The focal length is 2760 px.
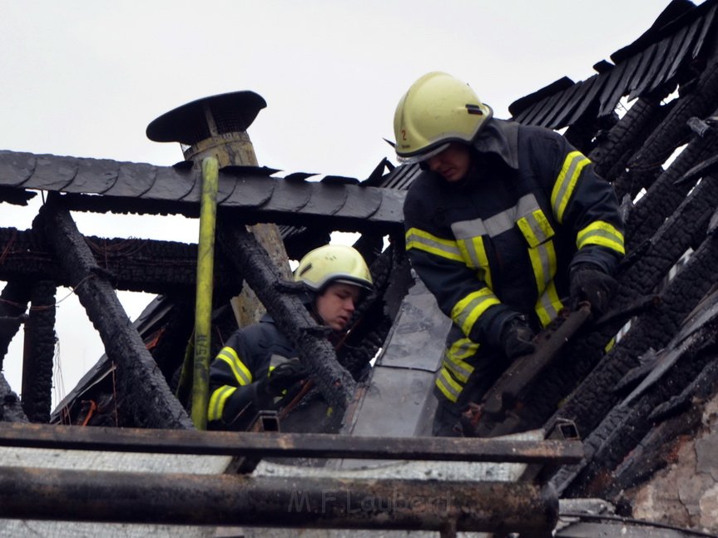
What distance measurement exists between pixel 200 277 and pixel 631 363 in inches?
172

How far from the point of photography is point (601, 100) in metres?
16.1

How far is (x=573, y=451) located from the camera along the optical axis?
275 inches

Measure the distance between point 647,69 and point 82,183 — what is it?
330 centimetres

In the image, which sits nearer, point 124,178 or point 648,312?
point 648,312

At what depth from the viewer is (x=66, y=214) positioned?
52.4 feet

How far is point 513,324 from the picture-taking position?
460 inches

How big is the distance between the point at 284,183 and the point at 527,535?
31.5ft

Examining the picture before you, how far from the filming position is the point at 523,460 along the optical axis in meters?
7.01

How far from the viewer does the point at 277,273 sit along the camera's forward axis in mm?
15782

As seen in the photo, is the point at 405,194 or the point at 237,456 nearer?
the point at 237,456

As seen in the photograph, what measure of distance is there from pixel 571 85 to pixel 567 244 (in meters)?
5.13

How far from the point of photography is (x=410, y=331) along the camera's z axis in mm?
14291

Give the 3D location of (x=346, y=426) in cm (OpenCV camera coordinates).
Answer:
(-6, 73, 1275)

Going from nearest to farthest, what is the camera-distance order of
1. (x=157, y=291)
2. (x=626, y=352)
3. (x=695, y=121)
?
(x=626, y=352), (x=695, y=121), (x=157, y=291)

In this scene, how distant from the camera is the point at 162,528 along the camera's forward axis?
7491mm

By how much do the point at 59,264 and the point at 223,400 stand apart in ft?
7.61

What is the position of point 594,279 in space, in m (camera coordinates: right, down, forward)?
(0.97, 0.04, 11.32)

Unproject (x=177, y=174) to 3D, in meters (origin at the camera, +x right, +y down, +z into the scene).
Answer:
(-1.07, -0.56, 16.31)

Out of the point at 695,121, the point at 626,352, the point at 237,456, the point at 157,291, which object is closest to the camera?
the point at 237,456

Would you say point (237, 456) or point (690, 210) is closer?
point (237, 456)

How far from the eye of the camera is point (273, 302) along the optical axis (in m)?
15.2

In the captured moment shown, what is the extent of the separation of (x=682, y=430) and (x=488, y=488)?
8.77ft
